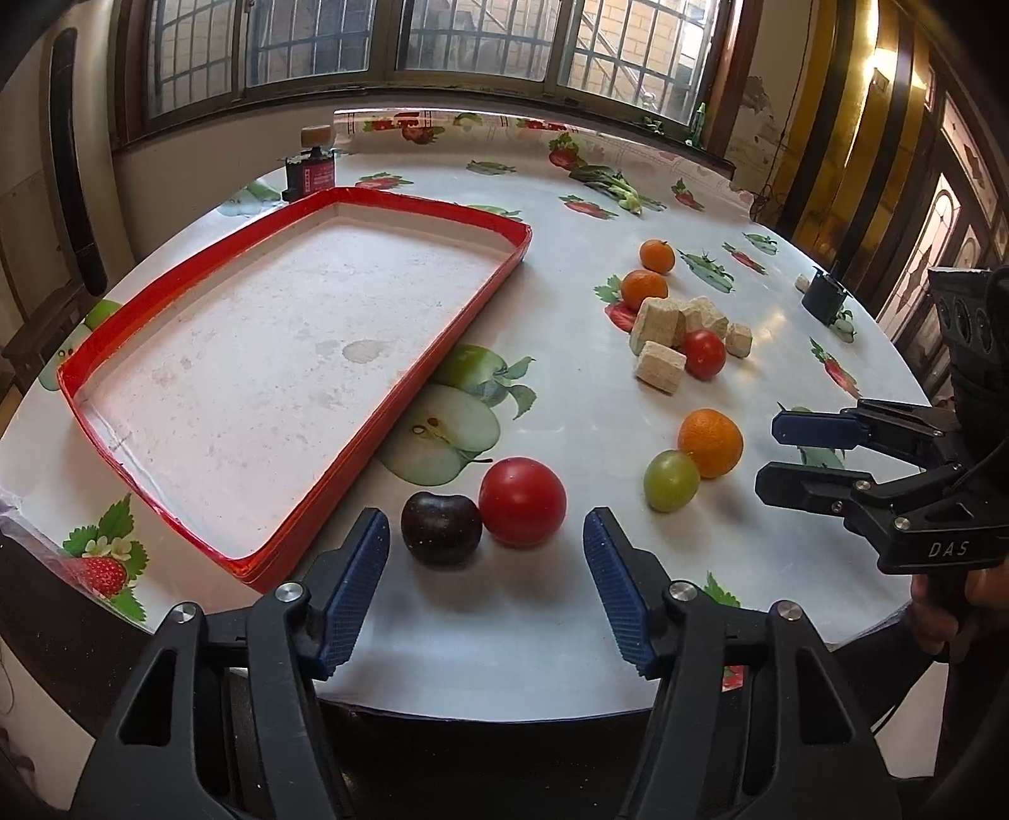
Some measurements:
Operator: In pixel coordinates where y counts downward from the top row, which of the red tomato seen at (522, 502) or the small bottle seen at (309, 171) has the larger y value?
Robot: the red tomato
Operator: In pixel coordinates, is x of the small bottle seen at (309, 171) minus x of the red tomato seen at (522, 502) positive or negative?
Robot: negative
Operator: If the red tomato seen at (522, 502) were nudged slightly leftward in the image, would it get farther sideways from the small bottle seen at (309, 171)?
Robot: no
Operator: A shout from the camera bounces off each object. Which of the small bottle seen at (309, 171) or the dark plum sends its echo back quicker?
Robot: the dark plum
